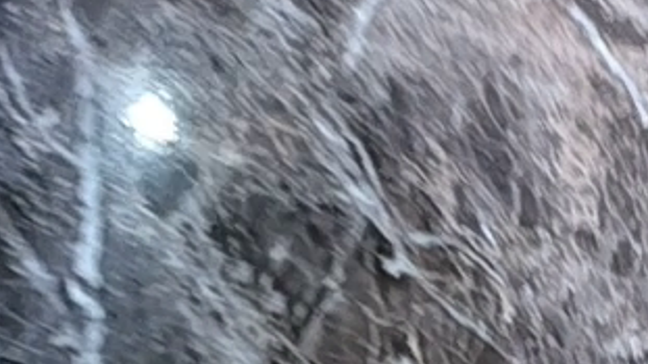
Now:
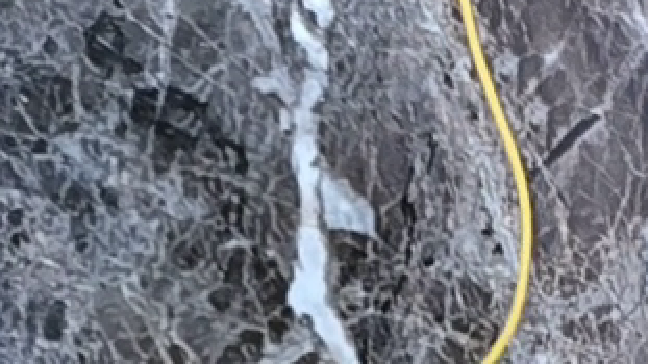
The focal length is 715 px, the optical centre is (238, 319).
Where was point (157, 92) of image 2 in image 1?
out of view
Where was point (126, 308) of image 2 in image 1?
out of view
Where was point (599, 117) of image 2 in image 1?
[333, 289]
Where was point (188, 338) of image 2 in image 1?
out of view
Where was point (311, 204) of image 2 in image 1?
out of view
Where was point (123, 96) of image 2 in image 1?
out of view
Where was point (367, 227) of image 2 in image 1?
out of view
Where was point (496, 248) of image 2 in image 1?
out of view
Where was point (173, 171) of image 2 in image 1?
out of view
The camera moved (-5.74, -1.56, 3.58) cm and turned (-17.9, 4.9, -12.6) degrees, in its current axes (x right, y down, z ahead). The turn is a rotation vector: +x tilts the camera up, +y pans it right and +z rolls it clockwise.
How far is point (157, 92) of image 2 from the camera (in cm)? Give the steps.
Match in image 1: out of view, so can't triangulate
Depth by eye ≈ 12.5 cm
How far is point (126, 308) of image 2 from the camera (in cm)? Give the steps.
Match in image 1: out of view, so can't triangulate
Depth by eye ≈ 13.0 cm
